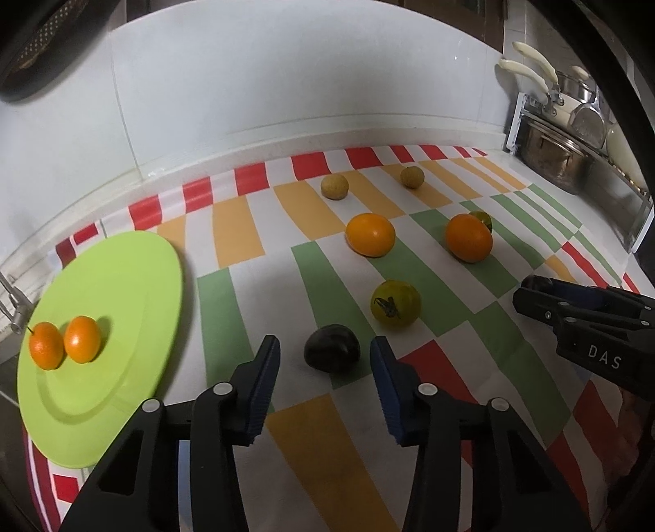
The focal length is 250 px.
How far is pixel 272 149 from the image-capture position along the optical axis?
0.878 ft

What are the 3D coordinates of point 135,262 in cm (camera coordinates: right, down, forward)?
(-16.2, -1.3, 17.1)

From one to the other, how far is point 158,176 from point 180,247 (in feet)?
0.361

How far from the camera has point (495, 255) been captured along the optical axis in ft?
0.622

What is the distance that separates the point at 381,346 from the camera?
0.337ft

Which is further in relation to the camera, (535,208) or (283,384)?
(535,208)

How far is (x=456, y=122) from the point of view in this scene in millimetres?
358

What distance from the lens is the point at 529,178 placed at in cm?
32.4

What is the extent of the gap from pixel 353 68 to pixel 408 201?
0.194m

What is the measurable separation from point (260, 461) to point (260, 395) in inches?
2.00

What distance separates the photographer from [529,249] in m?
0.197

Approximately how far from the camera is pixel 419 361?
13.0cm

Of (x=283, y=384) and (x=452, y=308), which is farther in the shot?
(x=452, y=308)

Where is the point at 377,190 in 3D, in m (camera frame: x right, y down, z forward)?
(0.058, -0.096, 0.259)

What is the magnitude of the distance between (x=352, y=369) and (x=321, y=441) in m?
0.043

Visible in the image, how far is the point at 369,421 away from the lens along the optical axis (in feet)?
0.359

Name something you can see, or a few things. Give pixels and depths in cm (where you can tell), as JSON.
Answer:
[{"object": "tap", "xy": [15, 300]}, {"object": "lime green plate", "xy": [102, 327]}, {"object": "dark plum", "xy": [333, 354], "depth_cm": 11.6}, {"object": "green tomato", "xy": [396, 303], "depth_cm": 13.2}, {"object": "white backsplash wall", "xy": [286, 90], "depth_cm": 23.3}]

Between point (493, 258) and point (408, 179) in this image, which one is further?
point (408, 179)
